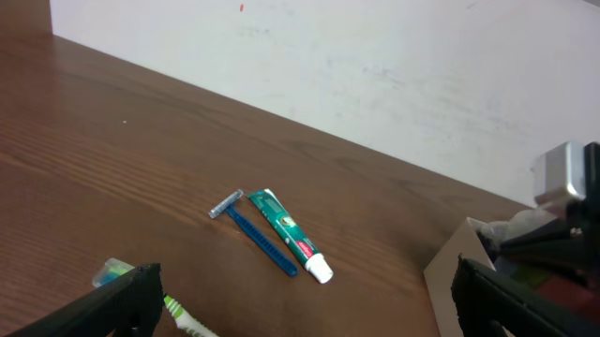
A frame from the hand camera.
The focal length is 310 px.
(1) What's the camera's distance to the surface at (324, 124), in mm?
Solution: Approximately 622 mm
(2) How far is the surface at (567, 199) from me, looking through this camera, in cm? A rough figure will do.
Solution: Approximately 17 cm
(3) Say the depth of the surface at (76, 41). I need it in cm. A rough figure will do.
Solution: Approximately 60 cm
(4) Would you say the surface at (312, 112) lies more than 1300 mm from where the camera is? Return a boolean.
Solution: False
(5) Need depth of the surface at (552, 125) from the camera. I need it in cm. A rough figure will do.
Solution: Approximately 56 cm
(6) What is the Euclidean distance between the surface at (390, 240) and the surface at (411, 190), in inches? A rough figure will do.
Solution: Approximately 6 in
